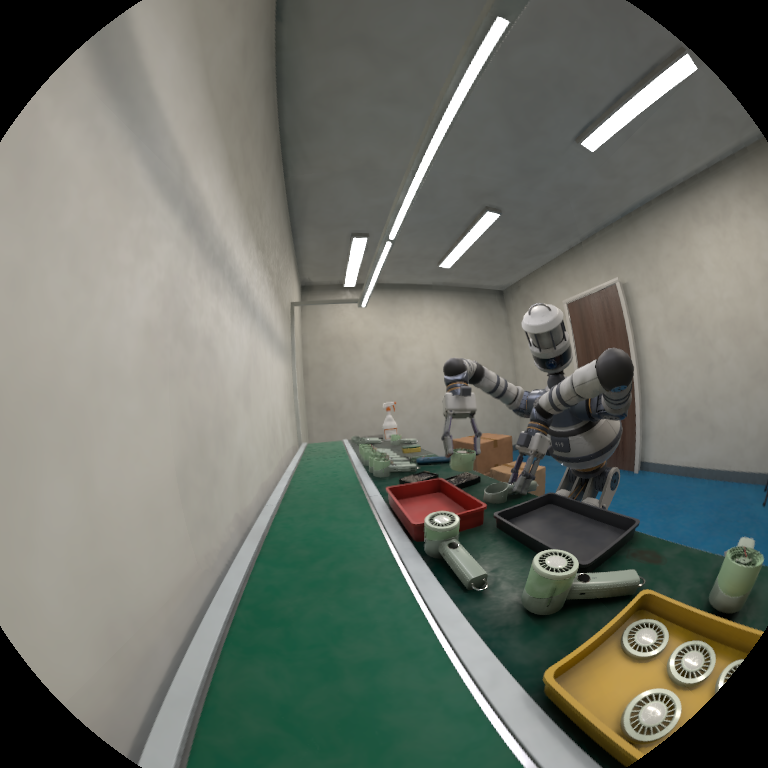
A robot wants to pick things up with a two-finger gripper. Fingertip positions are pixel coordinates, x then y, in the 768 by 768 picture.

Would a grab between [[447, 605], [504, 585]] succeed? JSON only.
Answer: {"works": false, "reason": "misses"}

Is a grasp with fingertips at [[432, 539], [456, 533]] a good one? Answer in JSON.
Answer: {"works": false, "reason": "too_narrow"}

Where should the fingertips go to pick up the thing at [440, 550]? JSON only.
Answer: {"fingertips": [[420, 542], [466, 530]]}

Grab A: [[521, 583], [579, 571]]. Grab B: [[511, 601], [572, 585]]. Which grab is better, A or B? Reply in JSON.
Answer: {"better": "A", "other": "finger_hits_object"}

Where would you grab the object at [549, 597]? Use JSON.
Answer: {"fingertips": [[522, 582], [585, 570]]}

